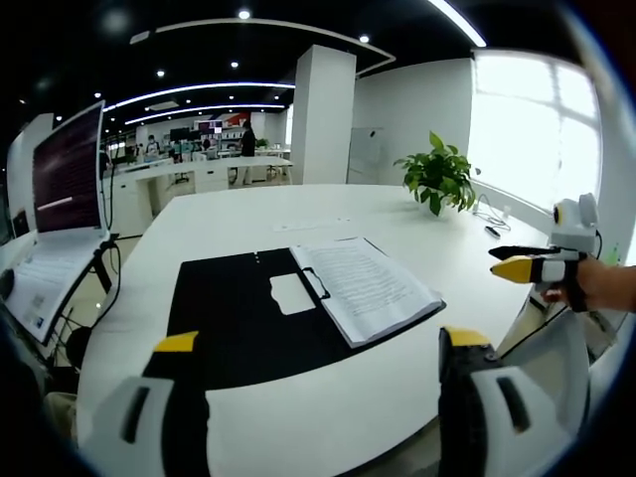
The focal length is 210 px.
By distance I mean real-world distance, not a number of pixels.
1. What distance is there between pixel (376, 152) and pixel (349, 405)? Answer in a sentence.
distance from pixel (376, 152) to pixel (349, 405) is roughly 3.45 m
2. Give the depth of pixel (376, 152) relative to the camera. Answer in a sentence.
The range from the camera to pixel (376, 152) is 3.12 m.
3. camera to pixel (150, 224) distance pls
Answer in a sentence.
Along the camera's viewing axis, pixel (150, 224) is 2.05 m out.
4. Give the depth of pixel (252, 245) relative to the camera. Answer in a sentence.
The photo places pixel (252, 245) at a depth of 0.51 m.
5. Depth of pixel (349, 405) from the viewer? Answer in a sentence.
Measured from the camera, pixel (349, 405) is 0.19 m away.
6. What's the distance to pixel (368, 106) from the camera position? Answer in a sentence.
The camera is separated from pixel (368, 106) by 3.28 m.
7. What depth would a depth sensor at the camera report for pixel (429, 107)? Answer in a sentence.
The camera sees pixel (429, 107) at a depth of 2.18 m.
